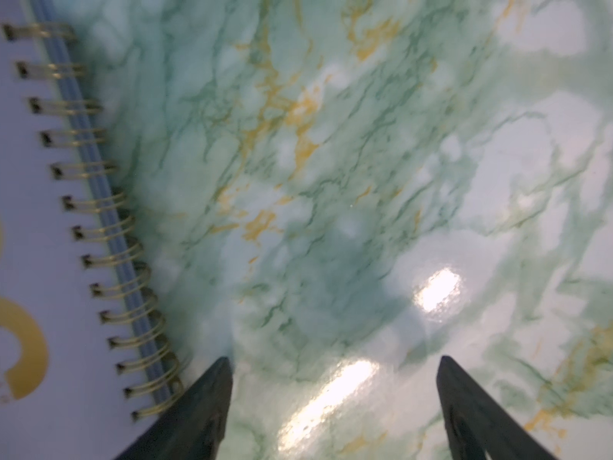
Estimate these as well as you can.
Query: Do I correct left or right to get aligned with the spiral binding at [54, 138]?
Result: left
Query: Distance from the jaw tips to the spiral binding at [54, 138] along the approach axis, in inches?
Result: 0.5
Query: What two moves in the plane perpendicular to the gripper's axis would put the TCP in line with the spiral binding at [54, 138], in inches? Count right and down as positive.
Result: [-3.2, -3.0]
